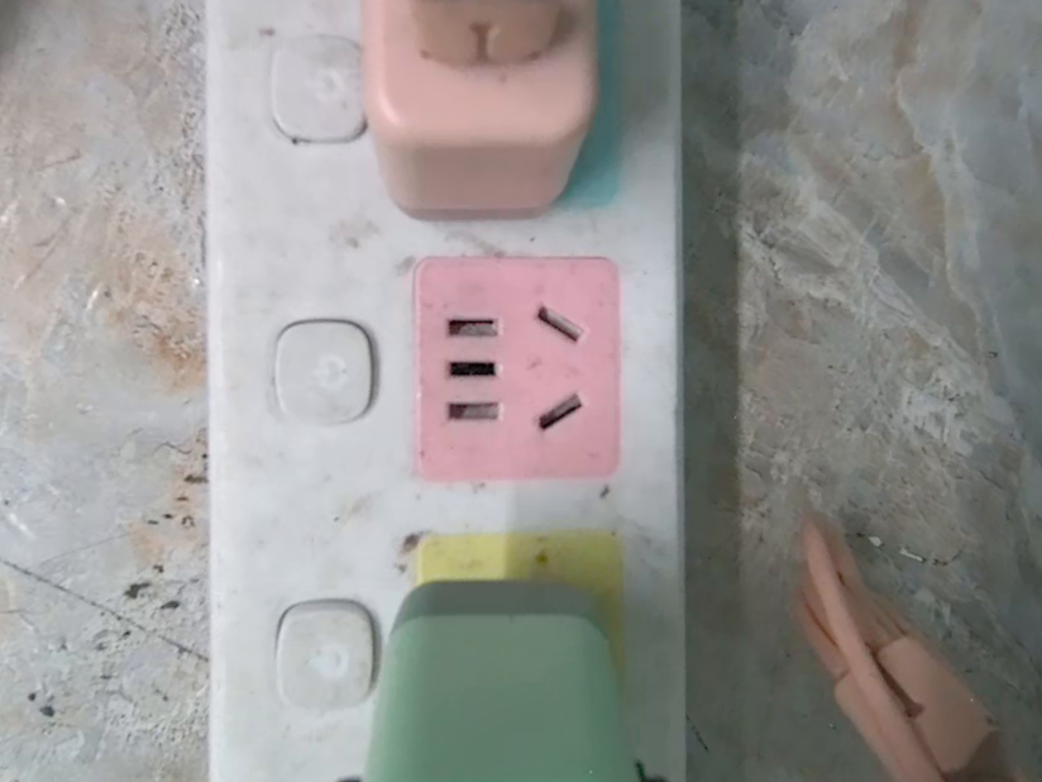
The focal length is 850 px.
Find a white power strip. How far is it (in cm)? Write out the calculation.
Location: (301, 222)
Edge pixels: (207, 360), (682, 356)
Apparent size = √((682 - 207)² + (360 - 356)²) = 475 px
Real size ≈ 7.7 cm
Depth = focal length × real size / apparent size = 850 × 7.7 / 475 = 13.8 cm
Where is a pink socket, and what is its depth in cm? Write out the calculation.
Location: (519, 367)
Edge pixels: (416, 369), (620, 369)
Apparent size = 620 - 416 = 204 px
Real size ≈ 3.3 cm
Depth = focal length × real size / apparent size = 850 × 3.3 / 204 = 13.8 cm
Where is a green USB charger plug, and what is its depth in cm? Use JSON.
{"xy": [500, 709], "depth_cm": 8.2}
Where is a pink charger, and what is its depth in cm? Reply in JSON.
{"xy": [478, 118], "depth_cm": 9.0}
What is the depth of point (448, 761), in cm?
7.5
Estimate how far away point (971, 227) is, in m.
0.180
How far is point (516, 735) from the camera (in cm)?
7.8
